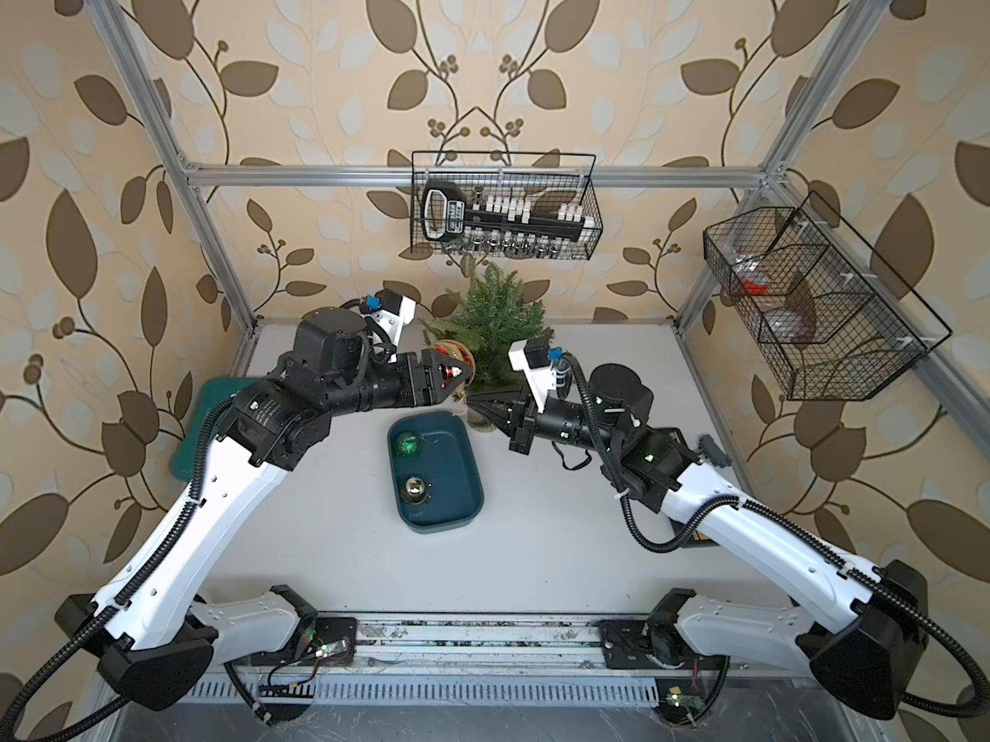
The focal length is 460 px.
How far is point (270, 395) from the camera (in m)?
0.440
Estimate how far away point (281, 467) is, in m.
0.440
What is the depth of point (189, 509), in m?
0.395
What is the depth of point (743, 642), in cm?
54.9
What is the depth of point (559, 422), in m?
0.588
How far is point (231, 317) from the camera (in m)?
1.209
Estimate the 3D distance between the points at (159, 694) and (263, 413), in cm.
26.2
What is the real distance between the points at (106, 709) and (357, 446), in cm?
59.4
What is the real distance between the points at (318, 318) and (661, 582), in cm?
77.9
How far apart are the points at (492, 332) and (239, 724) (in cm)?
71.7
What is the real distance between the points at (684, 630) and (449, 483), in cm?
45.5
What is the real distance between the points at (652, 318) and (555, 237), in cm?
53.3
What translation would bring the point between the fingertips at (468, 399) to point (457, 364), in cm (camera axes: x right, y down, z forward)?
-1.8, -4.9, -6.8
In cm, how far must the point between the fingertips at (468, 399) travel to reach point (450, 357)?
8.8
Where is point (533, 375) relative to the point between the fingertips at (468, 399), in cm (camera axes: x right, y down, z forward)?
7.7, -3.6, -7.9
